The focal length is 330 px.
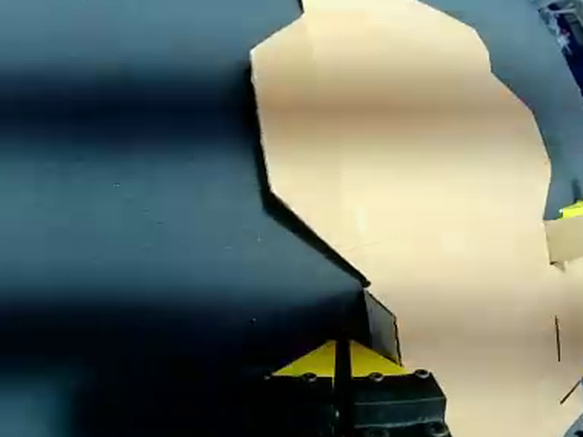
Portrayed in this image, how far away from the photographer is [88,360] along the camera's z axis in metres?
0.084

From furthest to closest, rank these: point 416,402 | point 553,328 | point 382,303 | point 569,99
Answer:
point 569,99, point 553,328, point 382,303, point 416,402

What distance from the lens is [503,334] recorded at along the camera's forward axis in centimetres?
16.1

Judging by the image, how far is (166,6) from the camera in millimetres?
119

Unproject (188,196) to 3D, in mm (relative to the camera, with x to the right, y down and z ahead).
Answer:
(-36, -8, 110)

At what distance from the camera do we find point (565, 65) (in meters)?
0.417

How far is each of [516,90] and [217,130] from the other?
0.289 m

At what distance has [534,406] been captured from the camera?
0.541 ft

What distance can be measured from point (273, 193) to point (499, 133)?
18.4 cm

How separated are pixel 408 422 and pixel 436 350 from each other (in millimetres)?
85

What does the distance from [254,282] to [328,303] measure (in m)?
0.031

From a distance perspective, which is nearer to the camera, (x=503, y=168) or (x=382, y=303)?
(x=382, y=303)

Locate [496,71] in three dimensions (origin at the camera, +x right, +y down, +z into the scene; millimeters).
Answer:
(180, -137, 231)

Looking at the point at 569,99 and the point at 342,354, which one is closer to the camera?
the point at 342,354

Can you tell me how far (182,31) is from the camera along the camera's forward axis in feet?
0.393

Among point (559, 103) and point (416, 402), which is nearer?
point (416, 402)

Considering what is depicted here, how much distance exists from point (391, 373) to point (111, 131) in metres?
0.122

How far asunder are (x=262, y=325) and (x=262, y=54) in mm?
109

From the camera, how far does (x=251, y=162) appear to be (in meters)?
0.122

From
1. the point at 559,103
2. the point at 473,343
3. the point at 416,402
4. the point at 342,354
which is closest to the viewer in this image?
the point at 416,402

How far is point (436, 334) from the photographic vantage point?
139 millimetres

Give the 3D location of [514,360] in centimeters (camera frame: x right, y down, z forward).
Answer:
(14.3, 9.5, 16.2)

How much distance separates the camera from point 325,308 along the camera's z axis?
0.399 feet
